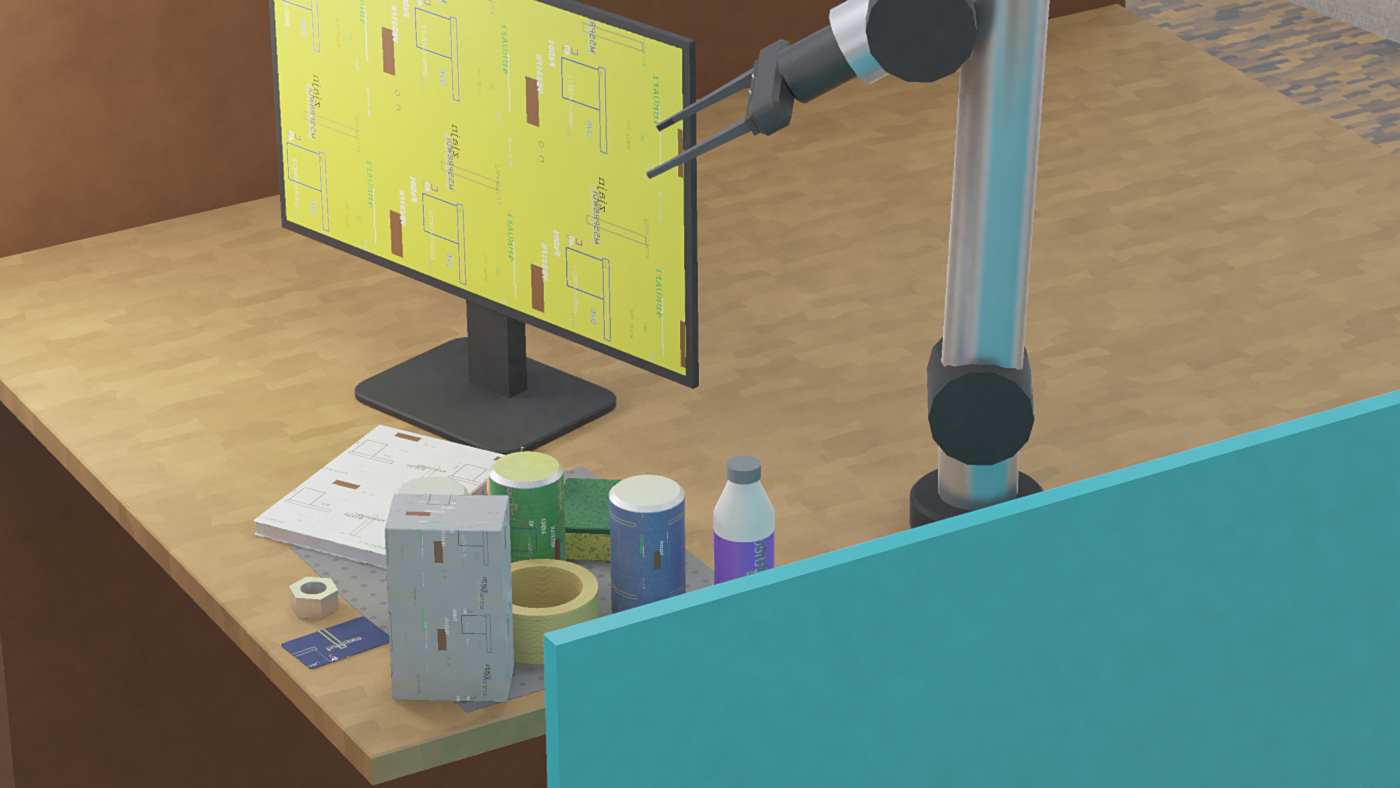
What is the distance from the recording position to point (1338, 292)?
441.8 cm

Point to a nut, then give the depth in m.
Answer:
(313, 597), 3.821 m

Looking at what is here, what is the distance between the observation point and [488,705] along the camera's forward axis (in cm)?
368.9

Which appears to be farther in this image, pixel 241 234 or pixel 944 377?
pixel 241 234

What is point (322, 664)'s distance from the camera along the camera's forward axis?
3753 mm

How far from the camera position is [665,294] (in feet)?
13.044

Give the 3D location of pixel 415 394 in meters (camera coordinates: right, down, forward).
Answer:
(-0.276, 0.000, 4.204)

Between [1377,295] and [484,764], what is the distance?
4.240 ft

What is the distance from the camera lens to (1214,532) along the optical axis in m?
3.499

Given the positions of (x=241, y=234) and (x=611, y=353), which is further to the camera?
(x=241, y=234)

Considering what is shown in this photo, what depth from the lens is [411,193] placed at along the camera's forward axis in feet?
13.693

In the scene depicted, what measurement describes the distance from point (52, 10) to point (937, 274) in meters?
0.949

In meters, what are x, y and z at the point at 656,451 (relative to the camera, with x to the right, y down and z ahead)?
(-0.041, 0.055, 4.113)

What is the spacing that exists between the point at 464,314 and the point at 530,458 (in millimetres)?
579

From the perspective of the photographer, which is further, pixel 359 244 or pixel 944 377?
pixel 359 244

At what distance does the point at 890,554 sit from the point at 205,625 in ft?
5.444

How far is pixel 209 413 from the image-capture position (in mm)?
4193

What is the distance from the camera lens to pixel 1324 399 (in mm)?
4199

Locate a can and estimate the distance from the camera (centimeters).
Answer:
(646, 541), 376.3 centimeters
